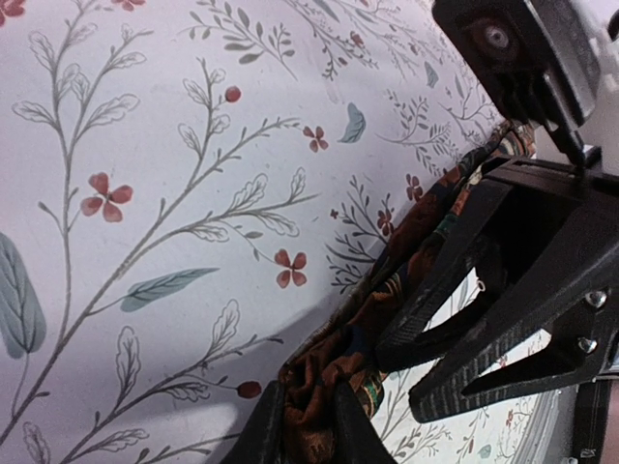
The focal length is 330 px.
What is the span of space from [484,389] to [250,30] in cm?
15.9

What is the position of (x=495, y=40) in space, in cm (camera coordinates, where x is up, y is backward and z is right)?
(5.1, -7.0, 5.2)

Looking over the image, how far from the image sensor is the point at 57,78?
0.071m

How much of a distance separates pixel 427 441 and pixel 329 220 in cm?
12.7

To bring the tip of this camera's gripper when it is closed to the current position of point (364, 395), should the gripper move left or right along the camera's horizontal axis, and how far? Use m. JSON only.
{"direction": "right", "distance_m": 0.019}

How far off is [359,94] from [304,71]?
0.118 feet

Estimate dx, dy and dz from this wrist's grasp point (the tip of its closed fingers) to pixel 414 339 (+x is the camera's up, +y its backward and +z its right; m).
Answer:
(0.013, -0.011, 0.037)

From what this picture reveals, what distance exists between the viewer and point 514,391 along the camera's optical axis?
8.4 cm

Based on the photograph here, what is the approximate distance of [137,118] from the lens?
8.6cm

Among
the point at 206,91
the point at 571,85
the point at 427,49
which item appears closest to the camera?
the point at 571,85

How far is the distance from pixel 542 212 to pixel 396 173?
0.078 metres

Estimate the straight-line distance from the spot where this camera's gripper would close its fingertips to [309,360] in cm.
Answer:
1.1

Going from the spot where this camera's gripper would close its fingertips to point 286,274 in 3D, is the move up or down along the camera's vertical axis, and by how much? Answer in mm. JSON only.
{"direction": "up", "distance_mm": 36}

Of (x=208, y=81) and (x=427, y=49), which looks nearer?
(x=208, y=81)

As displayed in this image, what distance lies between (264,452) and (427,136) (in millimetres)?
193

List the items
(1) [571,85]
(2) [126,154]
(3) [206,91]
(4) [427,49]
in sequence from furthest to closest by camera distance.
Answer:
1. (4) [427,49]
2. (3) [206,91]
3. (2) [126,154]
4. (1) [571,85]

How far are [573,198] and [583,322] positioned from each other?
4.0 cm

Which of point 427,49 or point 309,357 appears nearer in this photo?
point 309,357

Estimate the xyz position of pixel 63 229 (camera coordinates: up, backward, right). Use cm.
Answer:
(-0.1, -6.8, -6.2)

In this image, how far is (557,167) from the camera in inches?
4.02

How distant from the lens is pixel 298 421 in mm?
70

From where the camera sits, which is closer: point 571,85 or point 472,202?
point 571,85

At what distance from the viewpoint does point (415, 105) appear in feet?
0.641

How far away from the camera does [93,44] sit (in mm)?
79

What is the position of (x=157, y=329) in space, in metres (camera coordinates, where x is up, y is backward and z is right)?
(-0.027, -0.079, -0.040)

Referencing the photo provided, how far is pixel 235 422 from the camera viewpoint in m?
0.085

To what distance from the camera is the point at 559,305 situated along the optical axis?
69mm
